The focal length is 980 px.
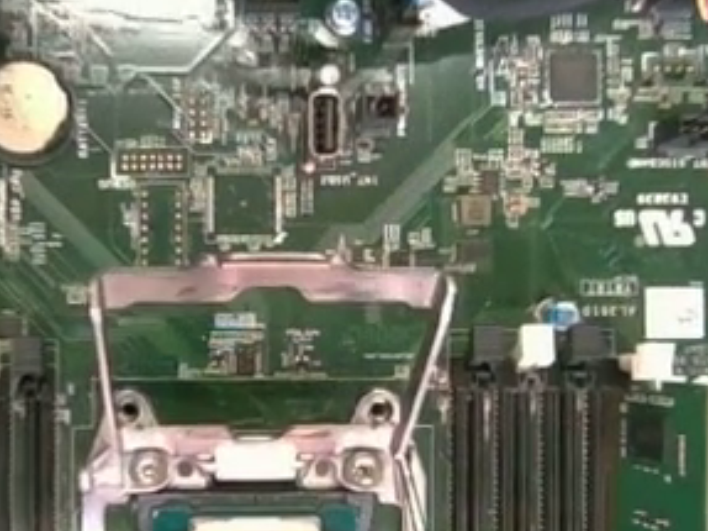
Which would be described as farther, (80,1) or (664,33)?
(664,33)

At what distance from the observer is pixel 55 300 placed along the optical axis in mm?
210

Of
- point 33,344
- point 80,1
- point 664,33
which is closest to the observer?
point 33,344

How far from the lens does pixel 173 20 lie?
21.9 cm

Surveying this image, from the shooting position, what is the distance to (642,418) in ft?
0.70

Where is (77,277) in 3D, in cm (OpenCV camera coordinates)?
(-6.1, 0.3, 21.1)

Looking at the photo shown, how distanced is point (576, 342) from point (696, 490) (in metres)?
0.04

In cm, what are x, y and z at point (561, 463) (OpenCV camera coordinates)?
(4.5, 4.4, 22.3)

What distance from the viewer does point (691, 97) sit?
0.776ft

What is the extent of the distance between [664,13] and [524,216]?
0.06 m

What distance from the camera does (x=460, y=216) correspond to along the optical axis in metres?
0.22

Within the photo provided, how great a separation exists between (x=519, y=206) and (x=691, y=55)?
2.06 inches

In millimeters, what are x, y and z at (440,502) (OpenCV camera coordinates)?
(19, 53, 220)

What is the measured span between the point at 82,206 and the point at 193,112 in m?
0.03

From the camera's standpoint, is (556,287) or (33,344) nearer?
(33,344)

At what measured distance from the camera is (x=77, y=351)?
0.689 ft

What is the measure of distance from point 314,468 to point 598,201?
0.09m

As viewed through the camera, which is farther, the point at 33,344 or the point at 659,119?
the point at 659,119

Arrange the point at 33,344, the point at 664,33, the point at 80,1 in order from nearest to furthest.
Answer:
the point at 33,344 < the point at 80,1 < the point at 664,33

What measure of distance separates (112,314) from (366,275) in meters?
0.06

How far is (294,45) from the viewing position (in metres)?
0.22

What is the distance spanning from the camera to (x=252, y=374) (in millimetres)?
216

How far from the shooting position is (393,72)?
0.23 m
